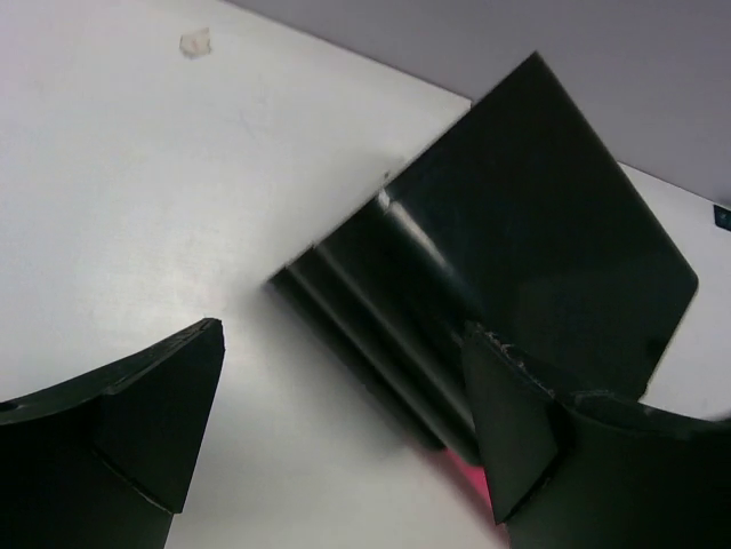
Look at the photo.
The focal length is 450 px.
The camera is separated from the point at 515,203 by 9.3 inches.
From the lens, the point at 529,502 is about 3.5 inches away.
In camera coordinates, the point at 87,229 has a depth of 12.6 inches.
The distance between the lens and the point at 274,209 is 14.9 inches.
